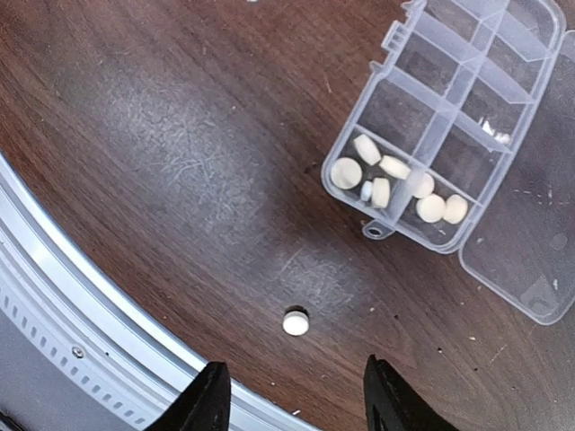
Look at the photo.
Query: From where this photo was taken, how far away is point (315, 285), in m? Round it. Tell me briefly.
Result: Roughly 0.14 m from the viewpoint.
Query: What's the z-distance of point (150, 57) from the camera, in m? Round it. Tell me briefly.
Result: Looks like 0.11 m.
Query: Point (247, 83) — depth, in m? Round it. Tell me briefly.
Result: Maybe 0.11 m.
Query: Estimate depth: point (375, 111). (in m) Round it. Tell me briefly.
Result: About 0.11 m.
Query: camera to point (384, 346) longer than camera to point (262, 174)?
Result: yes
